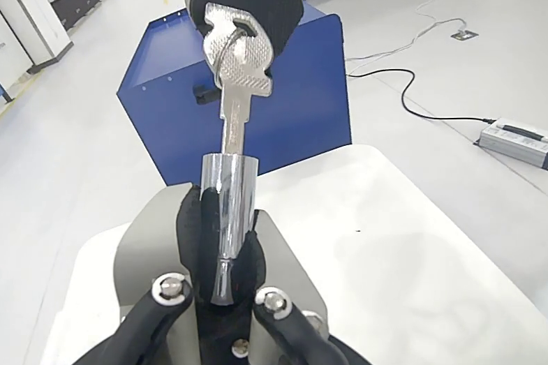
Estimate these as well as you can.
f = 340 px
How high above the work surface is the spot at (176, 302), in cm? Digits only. 30.7
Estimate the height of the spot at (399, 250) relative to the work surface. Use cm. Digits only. 0.0
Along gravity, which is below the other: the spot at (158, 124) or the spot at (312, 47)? spot at (158, 124)
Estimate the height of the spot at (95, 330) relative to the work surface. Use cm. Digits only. 3.0
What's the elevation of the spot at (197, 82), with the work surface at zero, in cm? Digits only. 18.5
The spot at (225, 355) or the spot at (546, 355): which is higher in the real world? spot at (225, 355)
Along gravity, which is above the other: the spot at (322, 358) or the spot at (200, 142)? spot at (322, 358)
